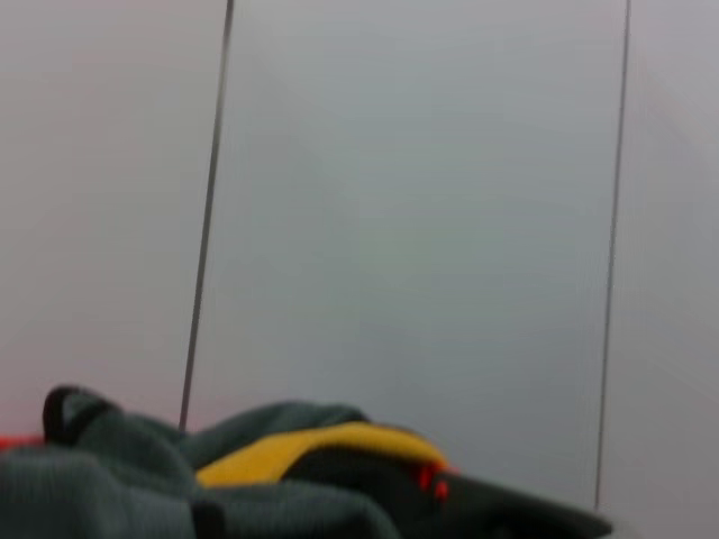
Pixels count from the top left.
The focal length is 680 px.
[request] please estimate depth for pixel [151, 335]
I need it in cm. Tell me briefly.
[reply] About 42.2 centimetres.
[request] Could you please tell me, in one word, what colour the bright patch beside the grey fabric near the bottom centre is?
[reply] Yellow
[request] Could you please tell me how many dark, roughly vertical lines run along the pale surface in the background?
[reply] There are two dark lines on the pale surface.
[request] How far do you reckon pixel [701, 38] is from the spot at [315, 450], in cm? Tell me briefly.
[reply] The distance is about 63.4 centimetres.
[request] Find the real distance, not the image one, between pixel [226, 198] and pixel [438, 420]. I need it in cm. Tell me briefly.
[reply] It's about 23.7 centimetres.
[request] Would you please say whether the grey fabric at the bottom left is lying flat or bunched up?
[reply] The grey fabric is bunched up.
